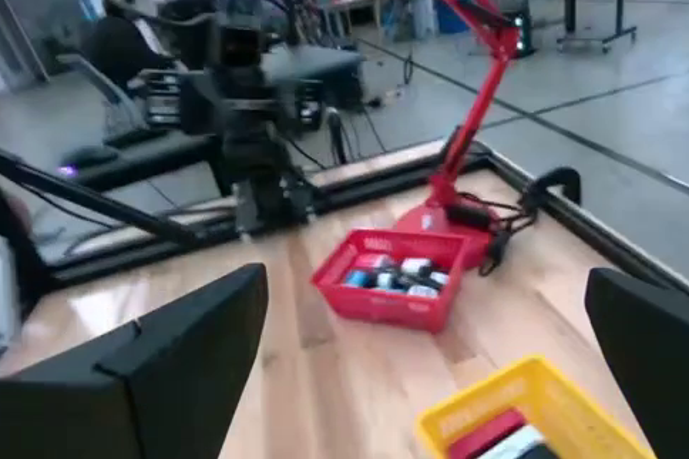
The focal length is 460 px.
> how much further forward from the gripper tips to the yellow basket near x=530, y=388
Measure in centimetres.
19 cm.
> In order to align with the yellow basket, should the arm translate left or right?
Right.
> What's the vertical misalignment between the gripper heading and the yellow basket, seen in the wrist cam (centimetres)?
Down by 20 cm.
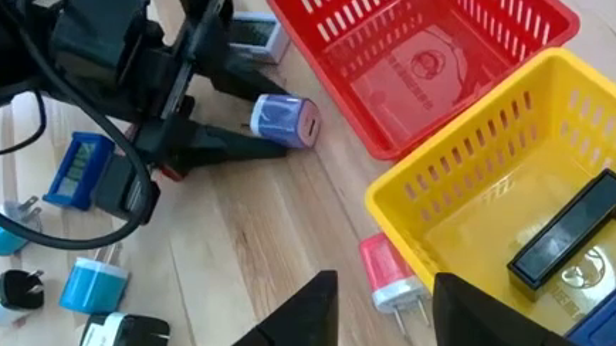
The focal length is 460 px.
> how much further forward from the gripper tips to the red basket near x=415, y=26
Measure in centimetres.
24 cm.
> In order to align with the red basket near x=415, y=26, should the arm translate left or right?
Right.
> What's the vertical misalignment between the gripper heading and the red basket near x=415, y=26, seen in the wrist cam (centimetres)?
Up by 6 cm.
